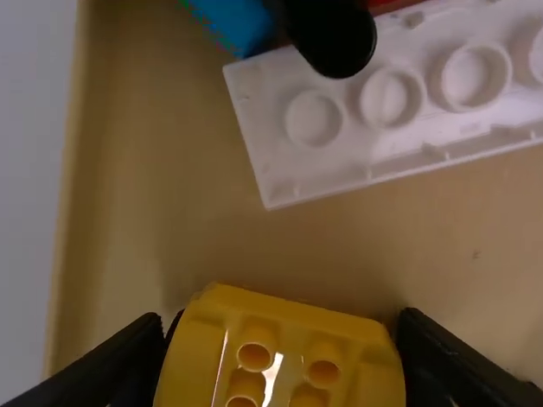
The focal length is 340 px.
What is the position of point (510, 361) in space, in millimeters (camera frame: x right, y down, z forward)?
(70, 47, 96)

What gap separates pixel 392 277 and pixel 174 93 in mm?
76

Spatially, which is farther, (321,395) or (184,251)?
(184,251)

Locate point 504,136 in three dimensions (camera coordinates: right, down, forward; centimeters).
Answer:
(4.9, -1.4, 6.9)

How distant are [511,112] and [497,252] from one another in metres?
0.039

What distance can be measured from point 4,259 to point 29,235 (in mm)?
13

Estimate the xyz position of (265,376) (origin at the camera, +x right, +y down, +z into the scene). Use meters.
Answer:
(-0.002, 0.040, 0.078)

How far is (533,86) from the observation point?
0.065 meters

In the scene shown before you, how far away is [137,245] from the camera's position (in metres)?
0.098

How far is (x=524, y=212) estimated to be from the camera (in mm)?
84

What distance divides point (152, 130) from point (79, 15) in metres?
0.030

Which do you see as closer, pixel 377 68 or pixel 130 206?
pixel 377 68

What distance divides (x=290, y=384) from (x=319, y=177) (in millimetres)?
48

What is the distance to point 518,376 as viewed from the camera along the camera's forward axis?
0.097 meters

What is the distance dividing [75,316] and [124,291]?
1.7cm

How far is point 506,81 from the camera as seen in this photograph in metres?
0.064

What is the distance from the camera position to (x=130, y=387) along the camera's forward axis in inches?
3.09

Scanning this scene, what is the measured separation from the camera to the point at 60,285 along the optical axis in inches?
3.80

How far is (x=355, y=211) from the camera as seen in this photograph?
0.290ft

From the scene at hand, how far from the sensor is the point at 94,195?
0.092 m
